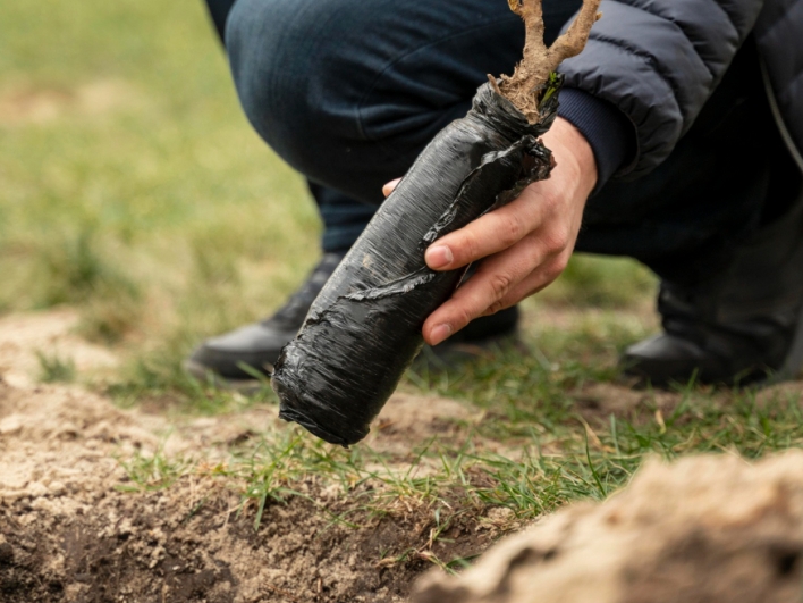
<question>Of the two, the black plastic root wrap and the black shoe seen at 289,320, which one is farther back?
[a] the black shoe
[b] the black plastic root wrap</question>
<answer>a</answer>
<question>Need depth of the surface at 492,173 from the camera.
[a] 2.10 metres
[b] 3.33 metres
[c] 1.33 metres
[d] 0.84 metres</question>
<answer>d</answer>
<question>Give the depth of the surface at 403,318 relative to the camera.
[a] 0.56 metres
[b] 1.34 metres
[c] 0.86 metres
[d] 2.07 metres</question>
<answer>c</answer>
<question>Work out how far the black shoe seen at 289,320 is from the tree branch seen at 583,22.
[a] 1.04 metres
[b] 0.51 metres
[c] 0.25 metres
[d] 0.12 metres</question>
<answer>b</answer>
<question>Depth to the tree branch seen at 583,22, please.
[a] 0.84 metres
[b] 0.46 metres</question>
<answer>a</answer>
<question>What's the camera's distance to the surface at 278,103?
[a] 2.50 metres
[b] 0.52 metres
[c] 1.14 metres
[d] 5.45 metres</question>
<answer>c</answer>
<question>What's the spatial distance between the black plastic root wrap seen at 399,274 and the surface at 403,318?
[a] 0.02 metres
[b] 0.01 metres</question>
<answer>a</answer>
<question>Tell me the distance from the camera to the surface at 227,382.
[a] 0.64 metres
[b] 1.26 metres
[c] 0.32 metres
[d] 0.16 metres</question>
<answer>b</answer>
